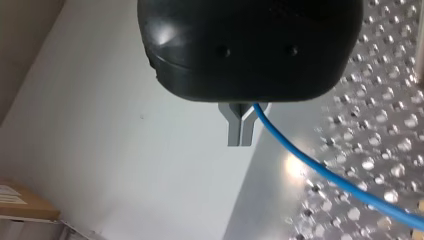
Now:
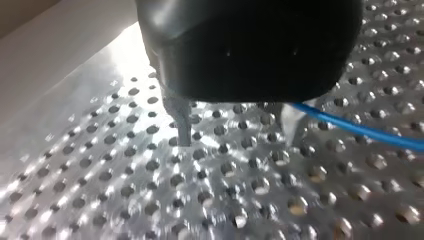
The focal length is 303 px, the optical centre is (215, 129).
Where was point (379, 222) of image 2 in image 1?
out of view
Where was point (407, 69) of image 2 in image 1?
out of view
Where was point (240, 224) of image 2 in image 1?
out of view
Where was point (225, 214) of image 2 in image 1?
out of view
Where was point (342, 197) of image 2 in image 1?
out of view
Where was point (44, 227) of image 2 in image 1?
out of view
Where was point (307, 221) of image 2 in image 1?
out of view
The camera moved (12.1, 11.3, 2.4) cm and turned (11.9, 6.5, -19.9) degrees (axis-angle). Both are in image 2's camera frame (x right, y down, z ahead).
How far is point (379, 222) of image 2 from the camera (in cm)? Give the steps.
In image 1: out of view, so can't triangulate
Depth by eye ~ 13.1 cm
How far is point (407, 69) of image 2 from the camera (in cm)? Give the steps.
In image 1: out of view, so can't triangulate
Depth by eye ~ 18.2 cm
